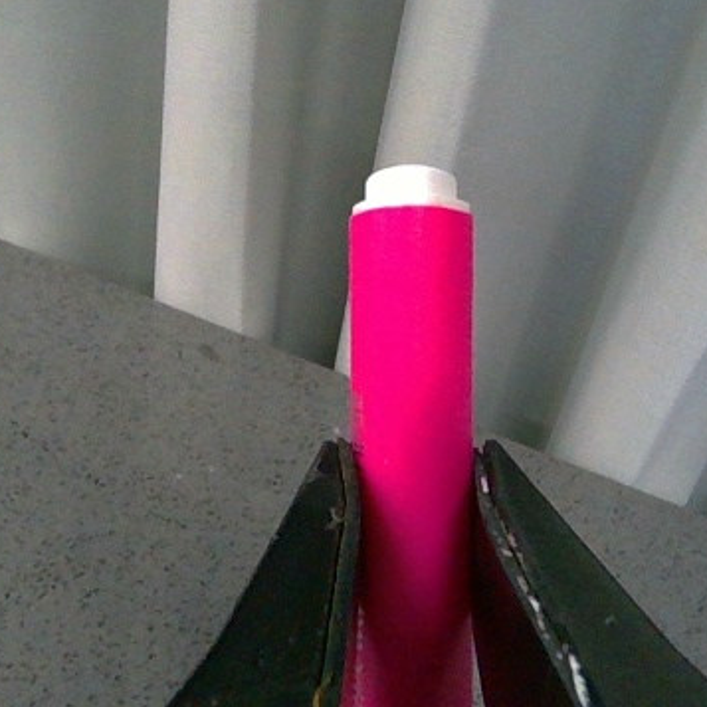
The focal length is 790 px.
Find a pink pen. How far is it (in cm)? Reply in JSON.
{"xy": [406, 700], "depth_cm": 8.6}
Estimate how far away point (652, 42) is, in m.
0.35
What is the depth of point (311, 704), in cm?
6.0
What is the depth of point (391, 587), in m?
0.09
